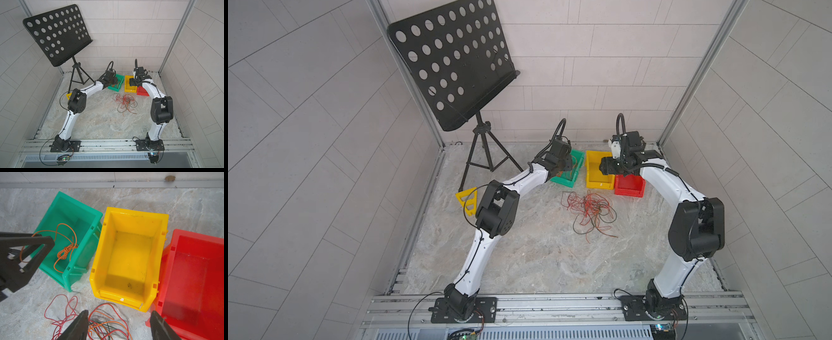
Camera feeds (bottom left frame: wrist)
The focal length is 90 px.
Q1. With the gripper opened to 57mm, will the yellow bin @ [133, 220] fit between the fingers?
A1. No.

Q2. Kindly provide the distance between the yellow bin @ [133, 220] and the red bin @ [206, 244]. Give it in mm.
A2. 140

